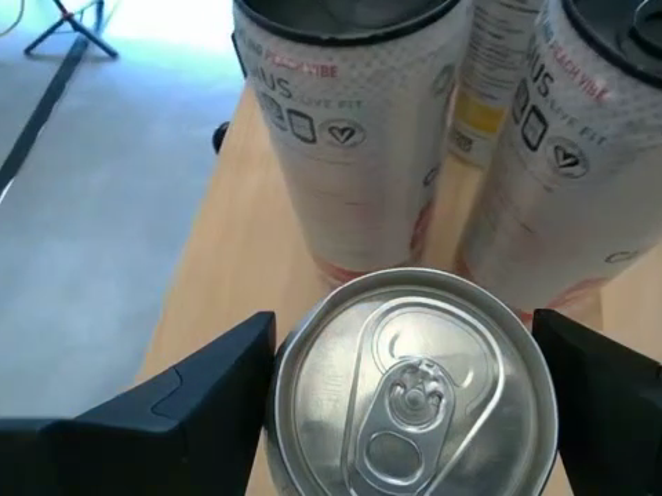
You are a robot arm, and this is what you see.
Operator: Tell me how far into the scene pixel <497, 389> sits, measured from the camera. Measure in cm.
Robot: 8.5
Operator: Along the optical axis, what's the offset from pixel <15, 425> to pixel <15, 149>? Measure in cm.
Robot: 153.3
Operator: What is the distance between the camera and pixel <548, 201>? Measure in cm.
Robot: 11.3
